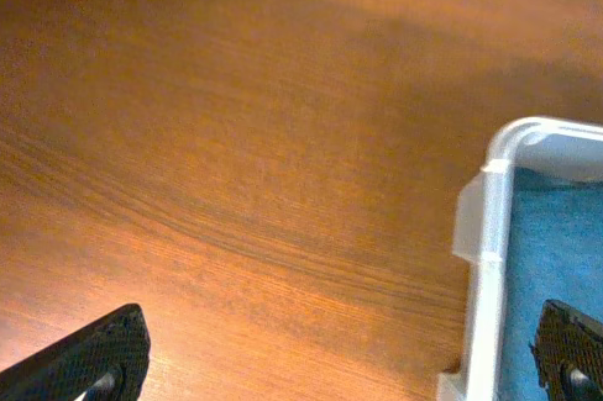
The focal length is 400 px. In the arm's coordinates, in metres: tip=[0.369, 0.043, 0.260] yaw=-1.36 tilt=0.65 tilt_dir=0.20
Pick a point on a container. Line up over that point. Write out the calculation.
Container: pixel (573, 151)
Going straight down, the gripper lands at: (342, 276)
Gap right in the image ≈ 0.147 m
Gap up in the image ≈ 0.083 m
Image right, in the arm's axes = (cos(yaw), sin(yaw)) = (cos(-1.36), sin(-1.36)) = (0.209, -0.978)
Image up, in the arm's axes = (-sin(yaw), cos(yaw)) = (0.978, 0.209)
Move = gap right · image right + gap up · image up = 0.147 · (0.209, -0.978) + 0.083 · (0.978, 0.209) = (0.112, -0.126) m
Goal = tip + move = (0.369, 0.043) + (0.112, -0.126) = (0.481, -0.083) m
Length of the move = √(0.112² + (-0.126)²) = 0.169 m
Lined up before the move (within 0.02 m)? 0.169 ≥ 0.02, so no
